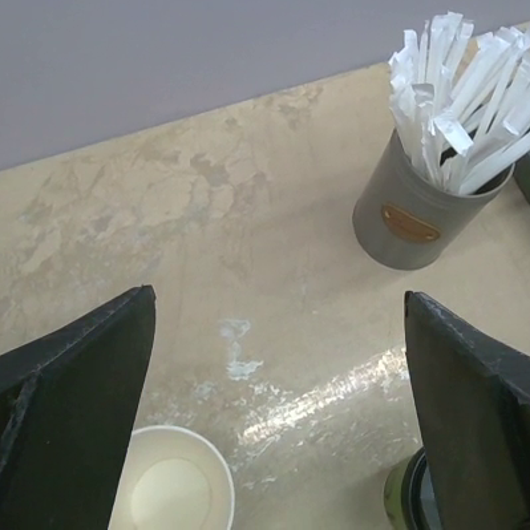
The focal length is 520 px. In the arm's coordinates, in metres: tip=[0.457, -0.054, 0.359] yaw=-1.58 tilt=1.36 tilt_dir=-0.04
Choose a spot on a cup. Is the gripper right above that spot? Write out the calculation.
Cup: at (405, 218)
Spot straight below the gripper: (246, 441)
Gap right in the image ≈ 0.128 m
Gap up in the image ≈ 0.171 m
Image right, in the arm's axes = (cos(yaw), sin(yaw)) = (cos(-1.58), sin(-1.58)) = (-0.009, -1.000)
Image up, in the arm's axes = (-sin(yaw), cos(yaw)) = (1.000, -0.009)
Move = gap right × image right + gap up × image up = 0.128 × (-0.009, -1.000) + 0.171 × (1.000, -0.009) = (0.170, -0.130) m
Goal = tip + move = (0.457, -0.054) + (0.170, -0.130) = (0.627, -0.184) m
Distance to move = √(0.170² + (-0.130)²) = 0.214 m
Lined up (within 0.02 m)? 0.214 ≥ 0.02, so no
